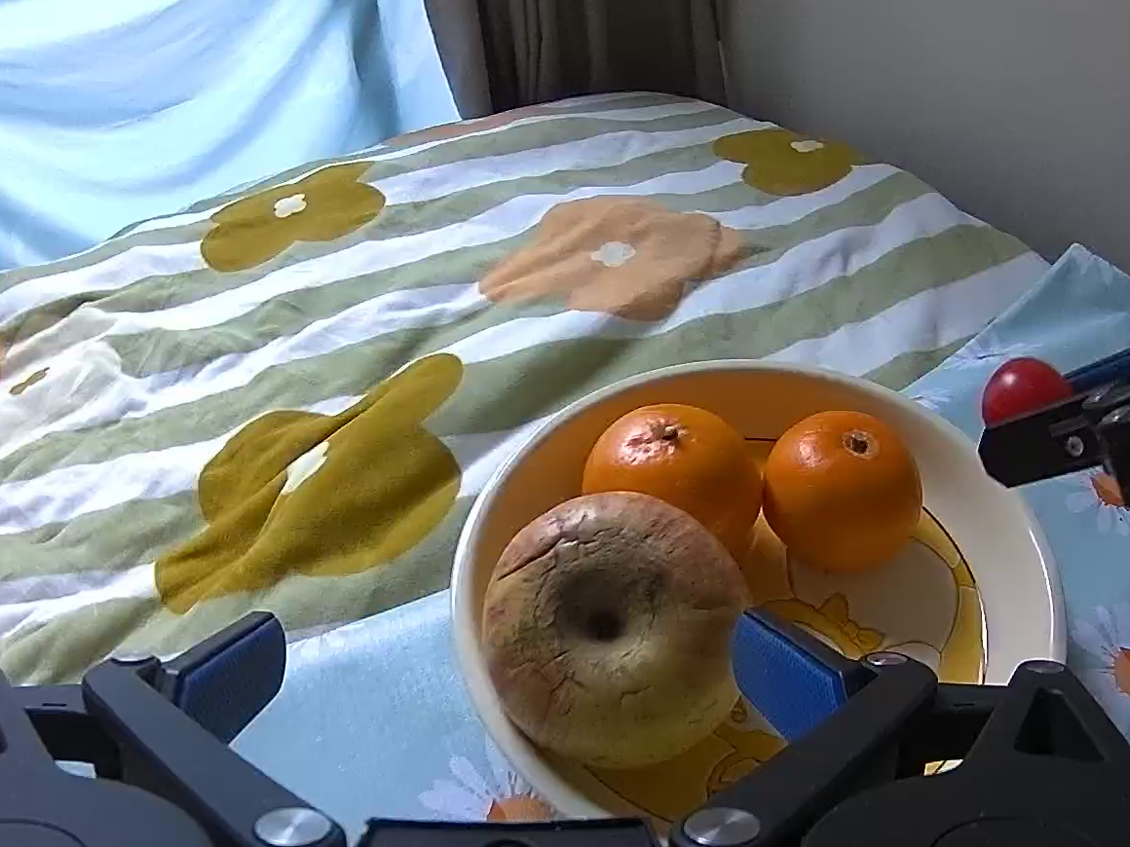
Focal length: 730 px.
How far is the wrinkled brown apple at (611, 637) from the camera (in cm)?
18.6
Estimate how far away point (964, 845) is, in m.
0.052
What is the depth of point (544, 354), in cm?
62.8
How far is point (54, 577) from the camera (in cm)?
54.9
